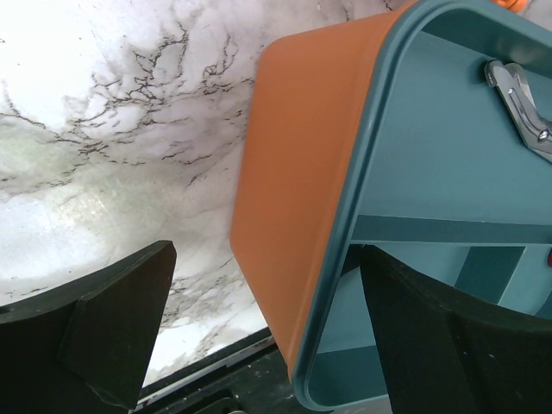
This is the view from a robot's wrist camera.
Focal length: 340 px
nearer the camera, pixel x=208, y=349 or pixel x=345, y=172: pixel x=345, y=172
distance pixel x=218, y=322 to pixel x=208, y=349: 3 centimeters
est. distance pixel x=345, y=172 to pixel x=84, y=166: 16 centimeters
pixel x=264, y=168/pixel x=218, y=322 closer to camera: pixel x=264, y=168
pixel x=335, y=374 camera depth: 15 centimeters
